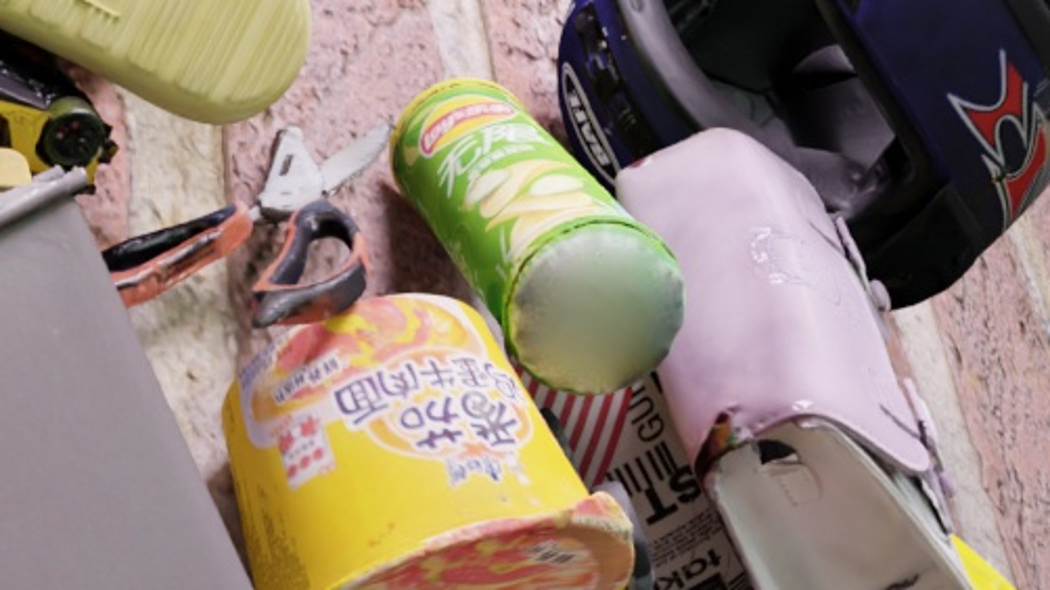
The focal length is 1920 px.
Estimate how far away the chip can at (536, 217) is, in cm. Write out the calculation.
Edge pixels: (398, 117), (656, 368)
Physical size across the line of sight: about 15.2 cm
Apparent size = sqrt((656 - 398)^2 + (368 - 117)^2) = 360 px
Depth = focal length * physical size / apparent size = 1920 * 15.2 / 360 = 81.1 cm
